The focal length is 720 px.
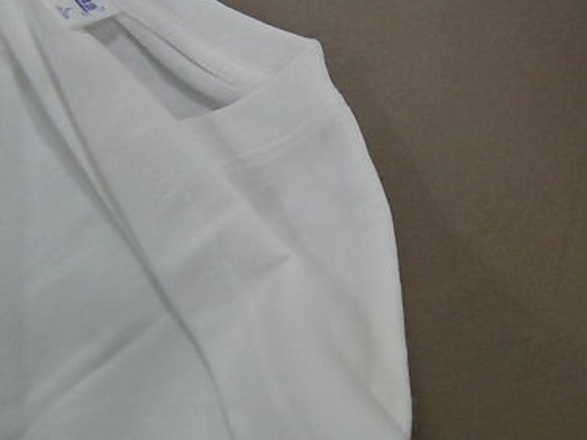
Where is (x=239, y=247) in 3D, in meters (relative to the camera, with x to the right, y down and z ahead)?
(-0.017, 0.008, 0.223)

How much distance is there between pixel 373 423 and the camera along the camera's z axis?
0.180m

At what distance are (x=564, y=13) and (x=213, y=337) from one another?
170mm

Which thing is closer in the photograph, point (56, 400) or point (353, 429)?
point (353, 429)

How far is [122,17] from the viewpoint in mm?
274

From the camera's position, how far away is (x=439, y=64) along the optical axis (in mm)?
261

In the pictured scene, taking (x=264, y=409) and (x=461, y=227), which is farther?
(x=461, y=227)

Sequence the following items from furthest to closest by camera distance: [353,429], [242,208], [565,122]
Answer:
1. [565,122]
2. [242,208]
3. [353,429]

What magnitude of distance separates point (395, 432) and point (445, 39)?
14.9 centimetres

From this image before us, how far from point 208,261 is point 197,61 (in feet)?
0.262

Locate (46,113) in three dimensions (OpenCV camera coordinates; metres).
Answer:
(-0.094, -0.041, 0.273)

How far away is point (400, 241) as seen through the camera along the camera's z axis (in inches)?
9.62

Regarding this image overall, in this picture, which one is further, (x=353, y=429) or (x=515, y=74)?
(x=515, y=74)

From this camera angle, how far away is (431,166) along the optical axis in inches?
9.85

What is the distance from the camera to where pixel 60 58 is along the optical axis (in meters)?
0.262

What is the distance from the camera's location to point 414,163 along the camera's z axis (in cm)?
25.1

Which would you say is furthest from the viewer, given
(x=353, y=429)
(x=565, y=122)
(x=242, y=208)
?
(x=565, y=122)

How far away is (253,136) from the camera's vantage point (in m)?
0.246

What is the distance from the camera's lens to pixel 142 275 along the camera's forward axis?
0.818 ft

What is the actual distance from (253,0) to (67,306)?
13.4 centimetres

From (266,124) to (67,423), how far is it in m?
0.120

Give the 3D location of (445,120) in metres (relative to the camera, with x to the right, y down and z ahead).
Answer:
(0.054, -0.035, 0.254)

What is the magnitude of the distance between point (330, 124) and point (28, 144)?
11.5 cm
